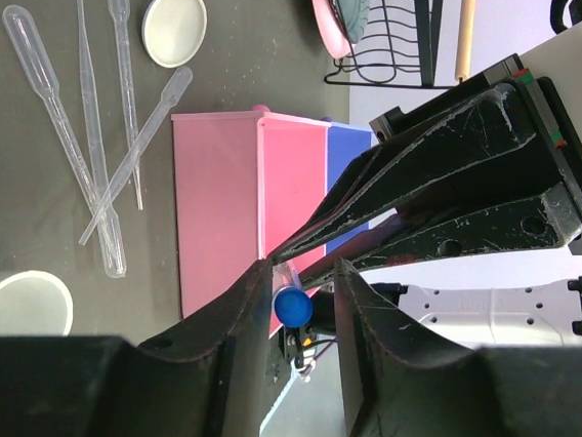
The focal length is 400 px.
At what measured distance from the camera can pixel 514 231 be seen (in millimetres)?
145

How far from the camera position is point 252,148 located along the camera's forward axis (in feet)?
0.880

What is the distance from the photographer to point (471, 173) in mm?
158

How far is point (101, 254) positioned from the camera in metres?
0.243

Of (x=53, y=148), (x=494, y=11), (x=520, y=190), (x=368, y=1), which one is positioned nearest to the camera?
(x=520, y=190)

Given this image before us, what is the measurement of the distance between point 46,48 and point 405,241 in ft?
0.649

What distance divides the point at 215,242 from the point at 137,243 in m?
0.054

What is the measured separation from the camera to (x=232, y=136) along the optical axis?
27.3cm

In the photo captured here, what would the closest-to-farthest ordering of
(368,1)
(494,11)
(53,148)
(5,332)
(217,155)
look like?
(5,332) < (53,148) < (217,155) < (368,1) < (494,11)

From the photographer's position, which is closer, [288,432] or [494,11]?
[288,432]

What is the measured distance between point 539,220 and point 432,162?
4.2cm

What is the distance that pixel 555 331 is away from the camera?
0.388 metres

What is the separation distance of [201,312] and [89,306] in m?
0.178

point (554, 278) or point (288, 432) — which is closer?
point (288, 432)

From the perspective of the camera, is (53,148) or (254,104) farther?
(254,104)

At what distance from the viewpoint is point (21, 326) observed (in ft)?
0.595

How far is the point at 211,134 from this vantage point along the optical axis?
0.920 feet

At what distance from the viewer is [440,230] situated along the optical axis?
16.1 cm

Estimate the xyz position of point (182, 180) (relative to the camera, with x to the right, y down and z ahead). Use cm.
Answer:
(-8.0, -2.8, 29.7)

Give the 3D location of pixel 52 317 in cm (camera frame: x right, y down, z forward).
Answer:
(-10.8, 4.5, 18.2)

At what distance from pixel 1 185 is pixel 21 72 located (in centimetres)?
5.4

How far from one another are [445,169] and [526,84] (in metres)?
0.039

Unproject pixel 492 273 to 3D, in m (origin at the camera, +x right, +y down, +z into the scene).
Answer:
(0.393, 0.107, 0.769)
